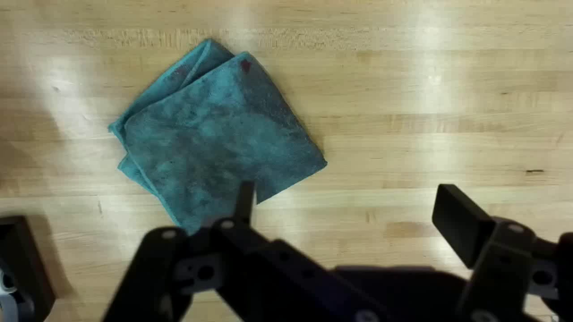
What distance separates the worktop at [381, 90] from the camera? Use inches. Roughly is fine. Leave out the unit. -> 16
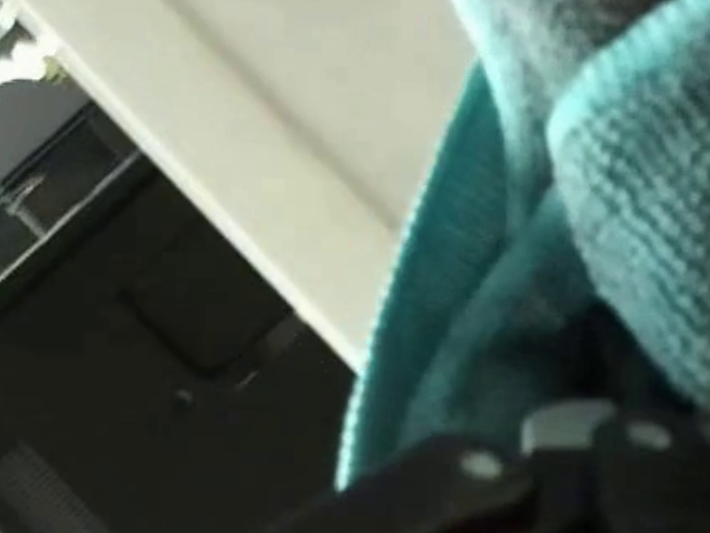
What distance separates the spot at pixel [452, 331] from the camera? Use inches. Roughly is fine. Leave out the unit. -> 6
